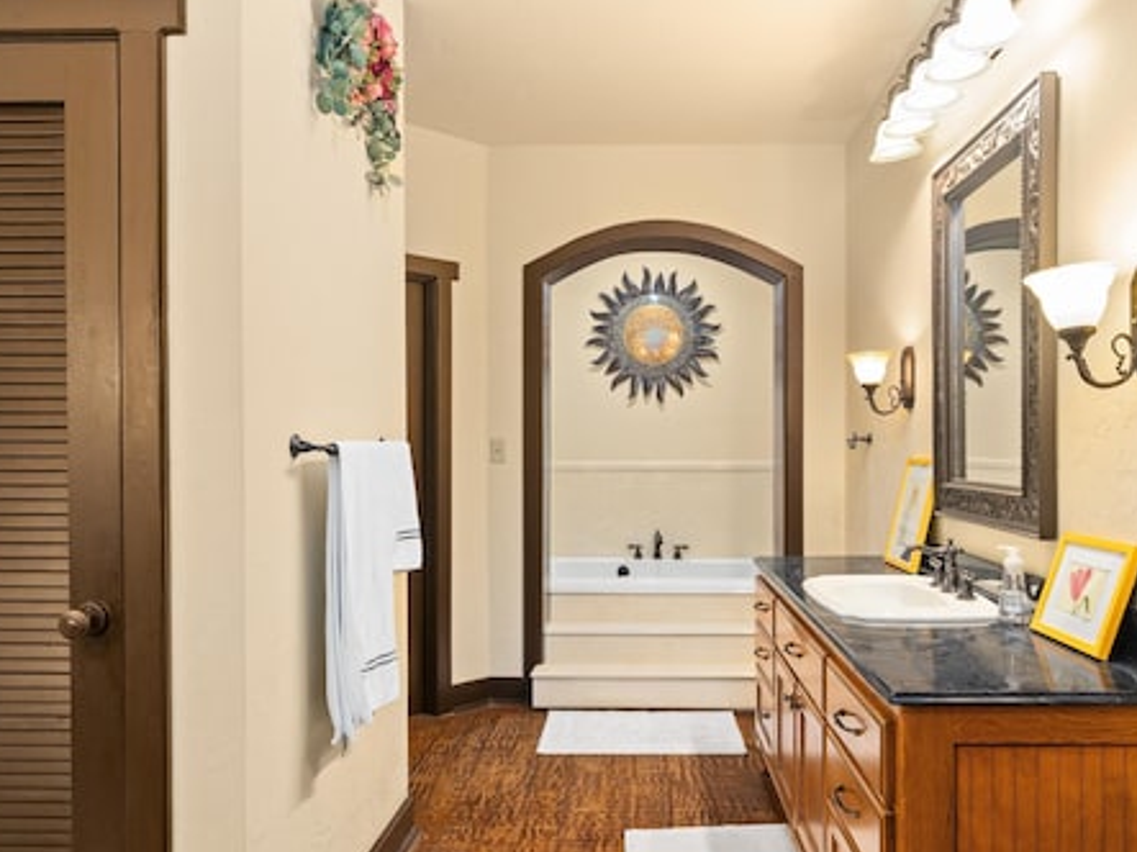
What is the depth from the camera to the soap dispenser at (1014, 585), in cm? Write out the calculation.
Edges: (1017, 548), (1012, 623)
True size across the line of sight: about 18.1 cm
Size in the image = sqrt((1017 - 1012)^2 + (623 - 548)^2) = 75 px
Focal length: about 830 px
Distance = focal length * true size / size in the image = 830 * 18.1 / 75 = 200.3 cm
